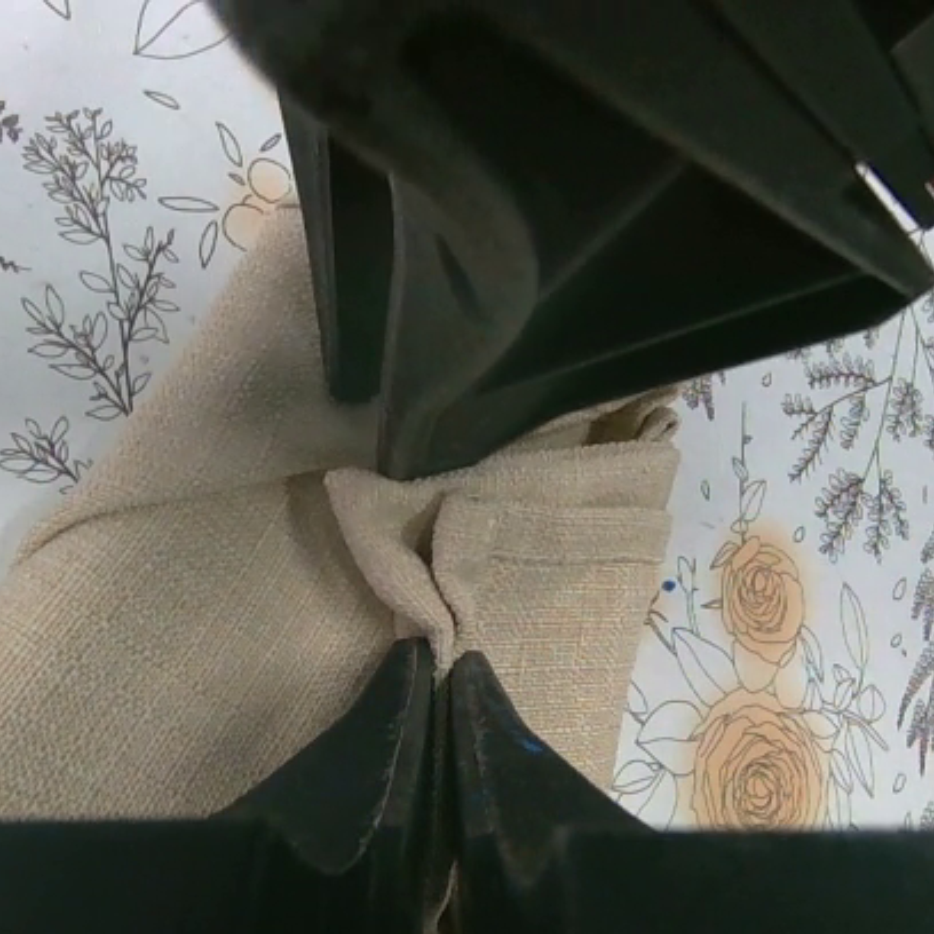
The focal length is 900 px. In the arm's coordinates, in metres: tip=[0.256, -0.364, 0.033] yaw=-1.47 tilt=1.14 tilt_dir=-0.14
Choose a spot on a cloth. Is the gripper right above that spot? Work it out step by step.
Cloth: at (204, 605)
Going straight down, the gripper lands at: (410, 671)
Error right in the image: about -0.039 m
Error up in the image: about 0.008 m
Image right, in the arm's axes = (cos(yaw), sin(yaw)) = (cos(-1.47), sin(-1.47)) = (0.101, -0.995)
Image up, in the arm's axes = (-sin(yaw), cos(yaw)) = (0.995, 0.101)
Move = error right * image right + error up * image up = -0.039 * (0.101, -0.995) + 0.008 * (0.995, 0.101) = (0.004, 0.040) m
New position = tip + move = (0.256, -0.364) + (0.004, 0.040) = (0.260, -0.324) m
Length of the move = sqrt(0.004^2 + 0.040^2) = 0.040 m
Lined up (within 0.02 m)? 0.040 >= 0.02, so no
